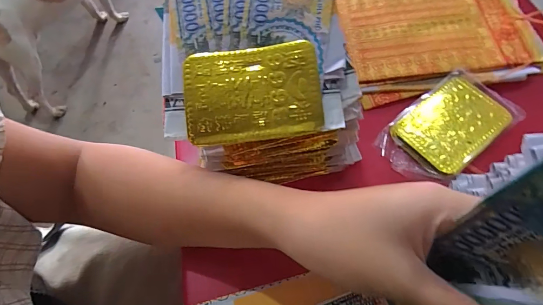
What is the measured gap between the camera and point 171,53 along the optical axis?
0.239 meters

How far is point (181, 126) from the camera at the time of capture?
0.231 metres

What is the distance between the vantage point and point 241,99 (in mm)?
232

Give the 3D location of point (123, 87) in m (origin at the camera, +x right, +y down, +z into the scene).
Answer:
(-0.464, -0.204, 1.054)

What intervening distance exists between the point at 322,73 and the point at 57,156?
0.714ft

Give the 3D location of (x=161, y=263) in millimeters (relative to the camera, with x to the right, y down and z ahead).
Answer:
(-116, 117, 353)

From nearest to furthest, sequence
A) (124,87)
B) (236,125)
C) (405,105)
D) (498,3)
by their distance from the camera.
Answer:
(236,125) → (405,105) → (498,3) → (124,87)

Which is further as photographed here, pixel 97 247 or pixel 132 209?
pixel 97 247

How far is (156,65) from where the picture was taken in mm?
1095

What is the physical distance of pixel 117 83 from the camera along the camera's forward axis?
3.481 ft

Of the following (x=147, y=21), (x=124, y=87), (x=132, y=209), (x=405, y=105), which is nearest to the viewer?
(x=132, y=209)

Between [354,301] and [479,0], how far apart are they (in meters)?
0.359

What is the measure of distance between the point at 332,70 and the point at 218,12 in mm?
94

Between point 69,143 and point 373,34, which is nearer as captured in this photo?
point 69,143

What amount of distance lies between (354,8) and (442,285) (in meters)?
0.328

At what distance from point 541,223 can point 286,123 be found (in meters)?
0.143

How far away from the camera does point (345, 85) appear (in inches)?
9.17

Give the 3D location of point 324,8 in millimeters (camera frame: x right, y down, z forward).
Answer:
(38, -101, 237)

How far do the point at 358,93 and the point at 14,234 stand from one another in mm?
266

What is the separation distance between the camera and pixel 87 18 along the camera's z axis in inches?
50.00

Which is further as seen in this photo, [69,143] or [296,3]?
[69,143]

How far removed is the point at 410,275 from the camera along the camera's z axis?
15.9 centimetres

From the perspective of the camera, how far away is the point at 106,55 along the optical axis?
3.756ft
